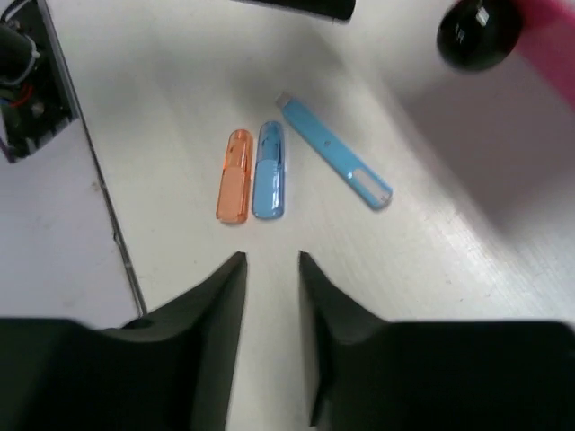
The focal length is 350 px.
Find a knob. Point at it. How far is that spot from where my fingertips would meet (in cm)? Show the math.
Where the fingertips would meet: pixel (272, 260), depth ≈ 14.9 cm
Knob: pixel (476, 31), depth ≈ 14.2 cm
Forward = object depth - fingertip depth = 14.2 - 14.9 = -0.7 cm
Right of the fingertips ≈ 8.4 cm
Down from the fingertips ≈ -9.4 cm
Total distance = √(forward² + right² + down²) = √((-0.7)² + 8.4² + (-9.4)²) = 12.6 cm
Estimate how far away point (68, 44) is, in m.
0.446
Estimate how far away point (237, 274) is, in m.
0.117
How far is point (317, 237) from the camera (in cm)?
28.6
